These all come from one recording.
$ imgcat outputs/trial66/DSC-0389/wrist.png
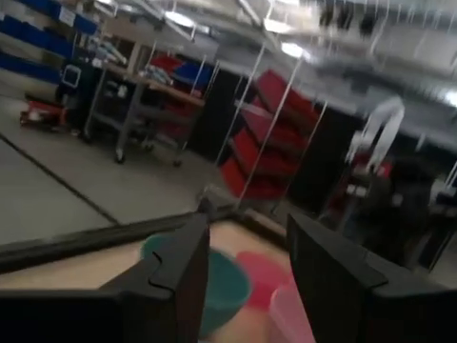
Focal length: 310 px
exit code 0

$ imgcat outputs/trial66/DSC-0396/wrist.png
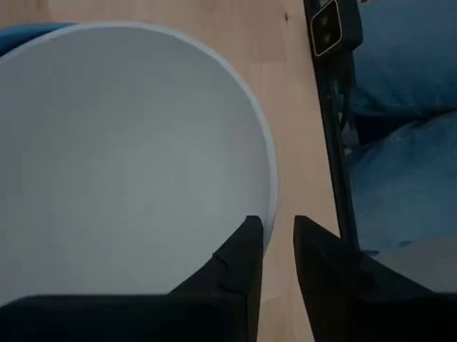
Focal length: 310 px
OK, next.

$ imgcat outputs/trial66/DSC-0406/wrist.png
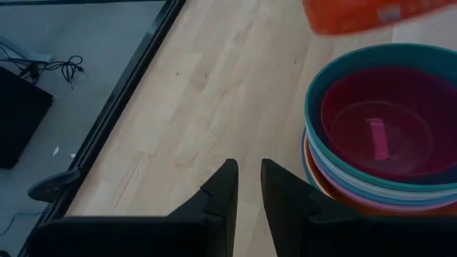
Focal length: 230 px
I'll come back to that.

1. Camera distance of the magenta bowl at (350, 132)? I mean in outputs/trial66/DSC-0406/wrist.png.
0.24 metres
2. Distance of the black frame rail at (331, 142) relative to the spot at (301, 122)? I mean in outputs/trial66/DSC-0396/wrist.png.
0.04 metres
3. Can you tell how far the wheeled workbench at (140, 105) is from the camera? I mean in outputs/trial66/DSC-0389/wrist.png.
3.45 metres
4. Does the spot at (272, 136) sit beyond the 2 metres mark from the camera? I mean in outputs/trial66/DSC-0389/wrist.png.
yes
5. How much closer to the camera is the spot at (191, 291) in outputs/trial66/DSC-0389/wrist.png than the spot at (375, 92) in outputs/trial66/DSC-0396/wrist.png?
0.45 metres
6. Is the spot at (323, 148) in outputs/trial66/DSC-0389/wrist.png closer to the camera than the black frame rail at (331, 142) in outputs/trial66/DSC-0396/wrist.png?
no
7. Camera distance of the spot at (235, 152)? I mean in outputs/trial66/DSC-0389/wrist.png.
3.10 metres
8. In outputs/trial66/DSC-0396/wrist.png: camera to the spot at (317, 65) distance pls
0.32 metres
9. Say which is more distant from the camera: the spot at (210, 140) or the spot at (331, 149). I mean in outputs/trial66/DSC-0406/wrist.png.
the spot at (210, 140)
